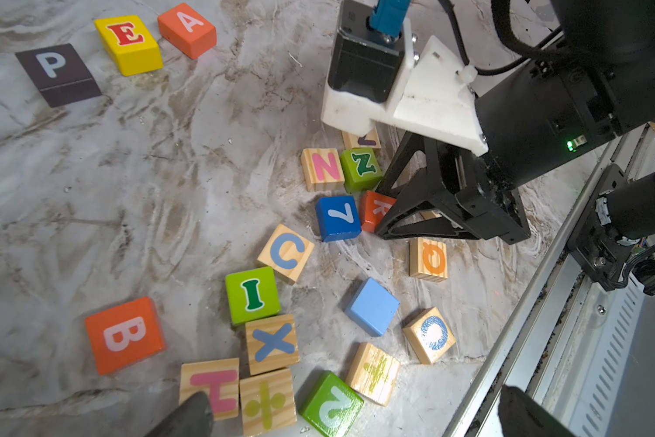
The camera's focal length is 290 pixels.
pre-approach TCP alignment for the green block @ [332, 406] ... 0.6 inches to the left, then 3.2 inches down
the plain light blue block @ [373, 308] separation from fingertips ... 4.7 inches
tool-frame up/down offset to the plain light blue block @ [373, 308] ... 2.0 inches down
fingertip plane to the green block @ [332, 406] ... 2.2 inches
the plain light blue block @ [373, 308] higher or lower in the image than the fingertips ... higher
